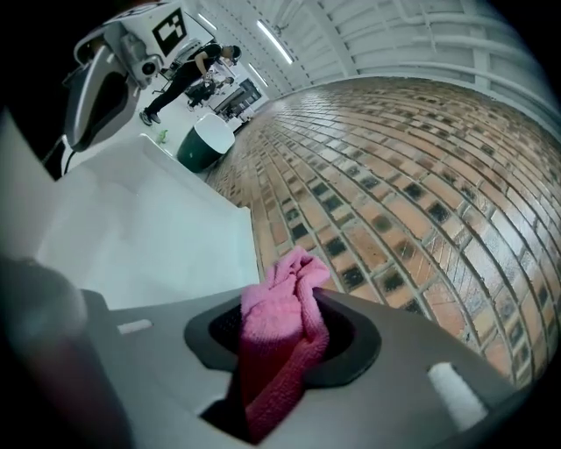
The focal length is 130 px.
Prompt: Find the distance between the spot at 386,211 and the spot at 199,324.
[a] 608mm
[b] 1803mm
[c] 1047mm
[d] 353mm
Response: [d] 353mm

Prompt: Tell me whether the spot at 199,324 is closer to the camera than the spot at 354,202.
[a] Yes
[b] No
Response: [a] Yes

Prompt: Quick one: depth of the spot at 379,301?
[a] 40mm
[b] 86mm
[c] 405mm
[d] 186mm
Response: [d] 186mm

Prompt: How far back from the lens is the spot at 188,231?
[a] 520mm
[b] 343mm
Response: [b] 343mm

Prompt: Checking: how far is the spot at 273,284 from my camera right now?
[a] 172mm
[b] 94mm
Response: [b] 94mm

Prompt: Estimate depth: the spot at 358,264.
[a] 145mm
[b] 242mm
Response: [b] 242mm

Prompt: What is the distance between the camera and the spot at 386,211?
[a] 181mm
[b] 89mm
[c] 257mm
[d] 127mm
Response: [c] 257mm

